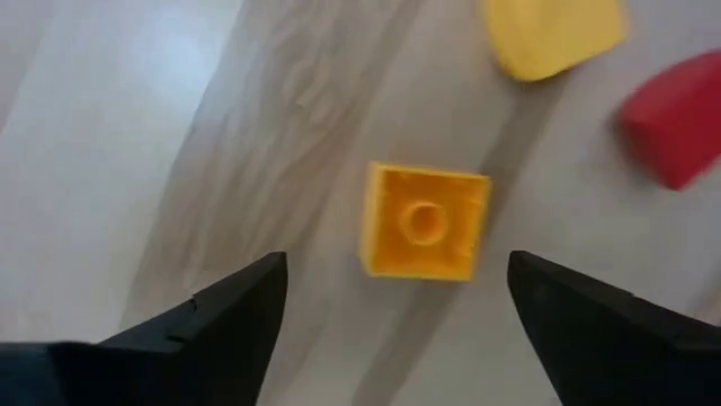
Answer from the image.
the red block near column 671, row 108 left/right from fingers (inches; positive means right) = 3.5
jaws-to-stubby orange block near column 426, row 203 translation (inches; positive means right and down and forward) = 0.3, -0.8, 0.2
delta to the yellow block near column 549, row 33 (gripper frame) (inches; positive means right and down and forward) = 1.7, -2.6, 0.6
axial distance tip to the red block near column 671, row 108 (inches) = 0.9
the red block near column 671, row 108 height off gripper centerline, wrist view (inches; count down as positive) = -1.8
